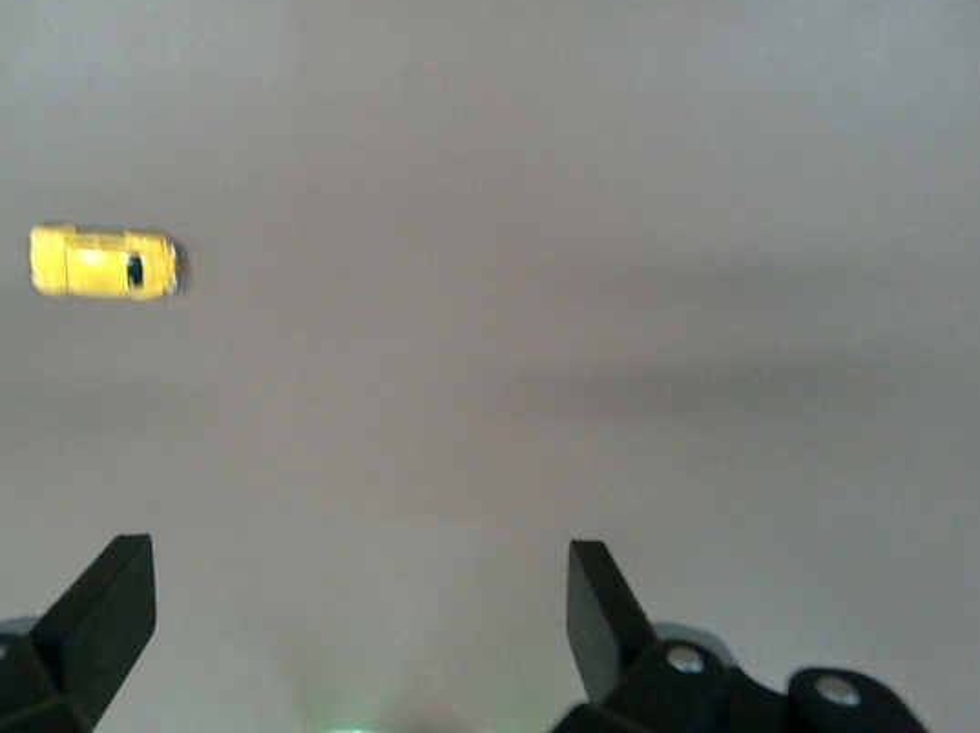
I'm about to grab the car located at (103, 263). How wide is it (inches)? Approx. 1.8 in.
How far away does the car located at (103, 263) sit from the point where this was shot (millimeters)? Approx. 497 mm.
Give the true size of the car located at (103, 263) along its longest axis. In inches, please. Approx. 4.1 in.
